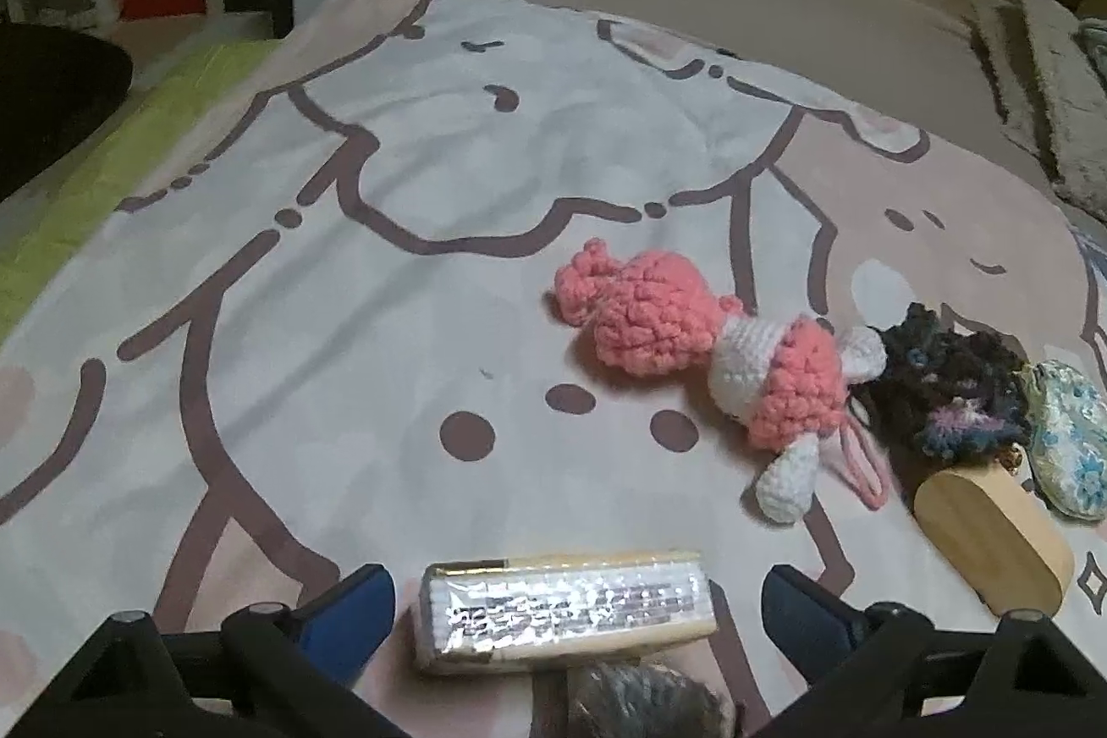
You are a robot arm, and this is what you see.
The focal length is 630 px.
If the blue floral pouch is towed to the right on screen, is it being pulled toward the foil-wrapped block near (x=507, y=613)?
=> No.
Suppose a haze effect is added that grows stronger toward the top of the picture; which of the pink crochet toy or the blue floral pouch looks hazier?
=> The pink crochet toy.
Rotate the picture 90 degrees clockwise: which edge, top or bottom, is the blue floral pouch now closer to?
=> Bottom.
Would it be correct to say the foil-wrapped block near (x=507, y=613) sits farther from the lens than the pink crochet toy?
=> No.
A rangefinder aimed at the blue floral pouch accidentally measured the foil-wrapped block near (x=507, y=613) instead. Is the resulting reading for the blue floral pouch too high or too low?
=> Too low.
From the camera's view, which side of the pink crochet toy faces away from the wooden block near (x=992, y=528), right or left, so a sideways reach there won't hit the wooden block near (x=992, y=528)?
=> Left.
